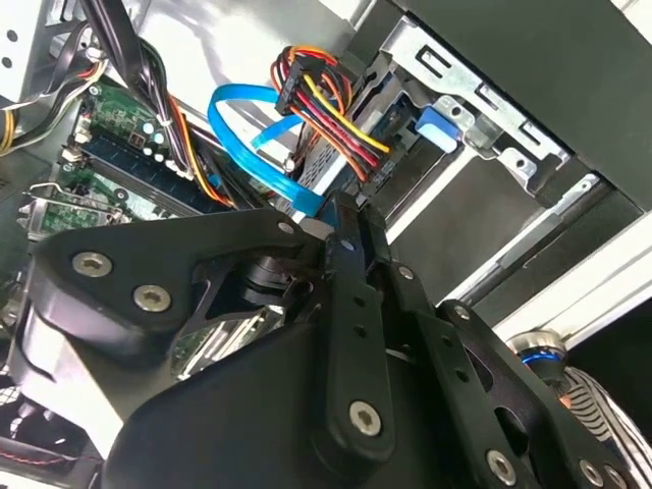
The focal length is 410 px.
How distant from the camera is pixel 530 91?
0.131 m

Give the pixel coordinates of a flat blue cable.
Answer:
(260, 143)

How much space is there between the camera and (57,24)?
0.209m

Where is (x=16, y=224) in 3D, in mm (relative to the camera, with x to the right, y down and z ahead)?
(-248, -14, 321)

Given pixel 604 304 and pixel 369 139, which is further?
pixel 604 304

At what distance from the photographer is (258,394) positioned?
0.069 metres

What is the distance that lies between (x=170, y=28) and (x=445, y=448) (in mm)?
306

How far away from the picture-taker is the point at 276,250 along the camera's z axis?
0.109 meters

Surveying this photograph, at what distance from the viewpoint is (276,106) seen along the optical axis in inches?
6.32

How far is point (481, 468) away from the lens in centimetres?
6.6

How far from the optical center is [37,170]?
31.7cm

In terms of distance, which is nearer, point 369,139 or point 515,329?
point 369,139

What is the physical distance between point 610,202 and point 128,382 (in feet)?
0.562

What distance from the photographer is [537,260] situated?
16.9 centimetres

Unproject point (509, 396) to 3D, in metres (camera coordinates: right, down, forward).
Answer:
(0.047, 0.040, 0.102)

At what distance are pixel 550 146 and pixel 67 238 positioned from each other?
0.153 m

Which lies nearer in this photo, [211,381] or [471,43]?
[211,381]

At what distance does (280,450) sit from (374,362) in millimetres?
25
